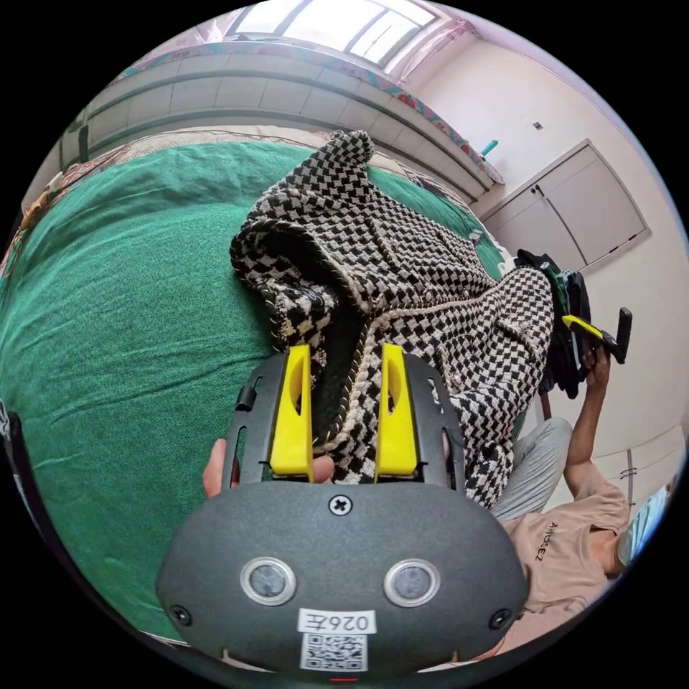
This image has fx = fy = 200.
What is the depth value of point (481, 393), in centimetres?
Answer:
25.3 cm
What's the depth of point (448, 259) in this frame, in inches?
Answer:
14.8 in
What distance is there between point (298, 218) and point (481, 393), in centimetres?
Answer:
35.7 cm
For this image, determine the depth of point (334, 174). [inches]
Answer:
11.0 in
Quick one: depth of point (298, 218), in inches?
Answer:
9.4 in
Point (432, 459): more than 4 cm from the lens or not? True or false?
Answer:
True
